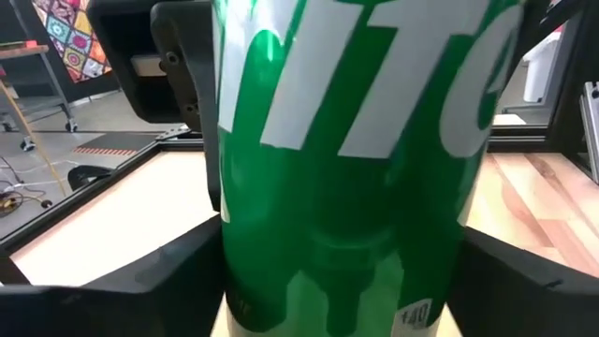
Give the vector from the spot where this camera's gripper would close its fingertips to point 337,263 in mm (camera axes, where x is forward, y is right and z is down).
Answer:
(-45, -3, 1)

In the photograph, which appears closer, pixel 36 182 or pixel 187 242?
pixel 187 242

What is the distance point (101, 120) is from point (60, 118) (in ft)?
1.79

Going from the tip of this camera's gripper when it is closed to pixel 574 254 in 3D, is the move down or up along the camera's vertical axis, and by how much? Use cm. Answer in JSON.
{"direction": "down", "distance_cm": 6.1}

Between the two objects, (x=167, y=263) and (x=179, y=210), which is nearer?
(x=167, y=263)

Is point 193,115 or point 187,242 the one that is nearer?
point 187,242

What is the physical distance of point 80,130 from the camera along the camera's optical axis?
3.54 meters

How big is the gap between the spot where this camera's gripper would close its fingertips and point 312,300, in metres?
0.04

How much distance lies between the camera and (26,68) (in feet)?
11.38

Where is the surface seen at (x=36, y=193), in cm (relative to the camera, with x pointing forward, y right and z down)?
(234.8, -208.4, 17.2)

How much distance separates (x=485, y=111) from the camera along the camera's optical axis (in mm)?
60

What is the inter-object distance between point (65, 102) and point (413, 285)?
4.90 meters

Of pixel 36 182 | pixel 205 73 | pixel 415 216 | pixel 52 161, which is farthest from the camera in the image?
pixel 52 161

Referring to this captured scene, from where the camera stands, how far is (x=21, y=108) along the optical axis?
11.123 feet

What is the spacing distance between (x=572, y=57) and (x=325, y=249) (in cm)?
52.3

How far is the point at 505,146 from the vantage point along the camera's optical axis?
47.8 centimetres

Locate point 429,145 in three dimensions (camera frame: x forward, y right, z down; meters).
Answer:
(0.057, 0.024, -0.005)

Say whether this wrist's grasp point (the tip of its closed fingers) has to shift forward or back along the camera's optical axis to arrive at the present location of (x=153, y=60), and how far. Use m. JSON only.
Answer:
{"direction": "forward", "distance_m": 0.031}

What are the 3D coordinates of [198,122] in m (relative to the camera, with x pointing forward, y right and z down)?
(0.148, -0.051, -0.024)

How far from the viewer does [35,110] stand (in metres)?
3.48

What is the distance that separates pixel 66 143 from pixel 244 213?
13.207 ft

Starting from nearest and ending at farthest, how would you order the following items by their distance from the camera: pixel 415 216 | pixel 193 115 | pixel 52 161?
pixel 415 216 → pixel 193 115 → pixel 52 161

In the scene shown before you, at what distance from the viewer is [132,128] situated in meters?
3.40

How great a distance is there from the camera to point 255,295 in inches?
2.91

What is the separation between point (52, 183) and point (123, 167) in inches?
101.06

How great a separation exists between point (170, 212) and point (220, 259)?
37.8 cm

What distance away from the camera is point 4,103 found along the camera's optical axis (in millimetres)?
3322
